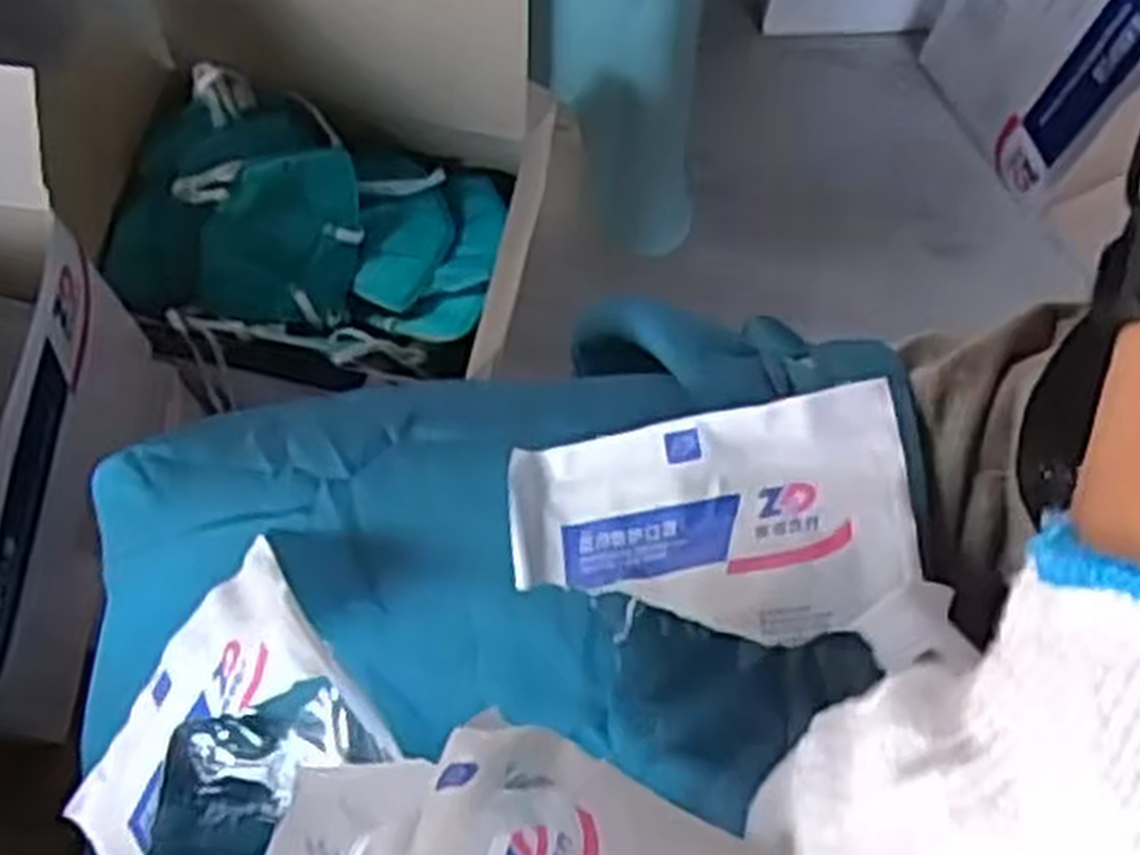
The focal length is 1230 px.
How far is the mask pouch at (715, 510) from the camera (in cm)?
38.3
